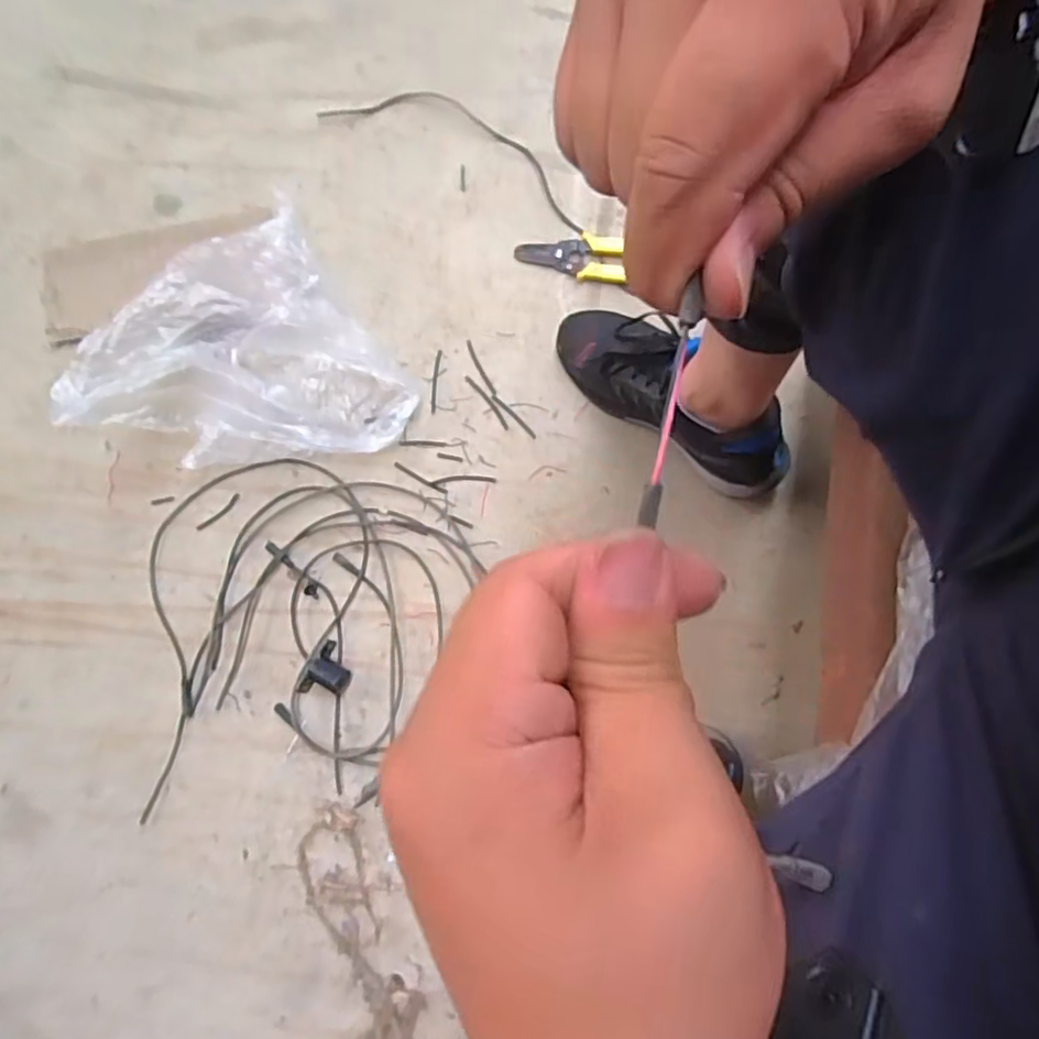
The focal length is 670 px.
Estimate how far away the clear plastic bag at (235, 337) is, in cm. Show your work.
Edges: (50, 395), (420, 395)
True size ≈ 38.9 cm
Size in pixels = 420 - 50 = 370 px
Distance = focal length * true size / size in pixels = 670 * 38.9 / 370 = 70.4 cm
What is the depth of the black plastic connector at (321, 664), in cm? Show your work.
Edges: (332, 640), (333, 695)
True size ≈ 5.8 cm
Size in pixels = sqrt((333 - 332)^2 + (695 - 640)^2) = 55 px
Distance = focal length * true size / size in pixels = 670 * 5.8 / 55 = 70.7 cm
